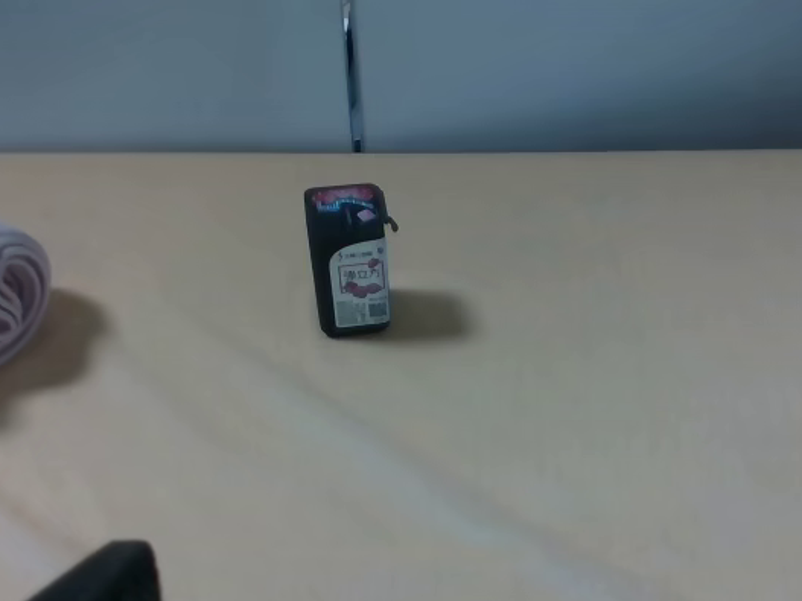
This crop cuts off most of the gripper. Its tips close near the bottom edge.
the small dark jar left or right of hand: Left
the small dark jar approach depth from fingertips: 15.4 inches
